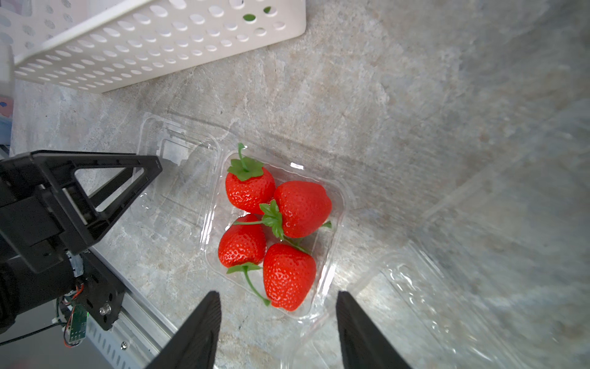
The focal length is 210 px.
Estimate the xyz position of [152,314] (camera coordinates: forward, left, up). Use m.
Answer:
(0.249, 0.155, -0.146)

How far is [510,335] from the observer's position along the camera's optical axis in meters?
0.132

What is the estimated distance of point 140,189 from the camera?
0.611 ft

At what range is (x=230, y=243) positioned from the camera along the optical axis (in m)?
0.160

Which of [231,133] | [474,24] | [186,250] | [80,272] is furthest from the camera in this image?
[80,272]

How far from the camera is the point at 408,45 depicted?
0.140 m

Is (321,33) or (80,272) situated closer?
(321,33)

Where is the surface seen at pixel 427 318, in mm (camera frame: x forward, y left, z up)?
(147, -104, -89)

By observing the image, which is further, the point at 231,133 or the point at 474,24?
the point at 231,133

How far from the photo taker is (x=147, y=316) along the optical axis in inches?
9.98

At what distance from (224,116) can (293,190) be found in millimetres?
103

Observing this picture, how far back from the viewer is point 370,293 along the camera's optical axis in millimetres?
159

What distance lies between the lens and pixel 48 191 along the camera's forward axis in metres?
0.135

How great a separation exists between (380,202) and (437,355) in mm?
108

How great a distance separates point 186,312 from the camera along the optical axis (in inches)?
9.04

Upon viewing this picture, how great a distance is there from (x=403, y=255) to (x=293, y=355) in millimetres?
129

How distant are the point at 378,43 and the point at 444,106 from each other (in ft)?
0.198
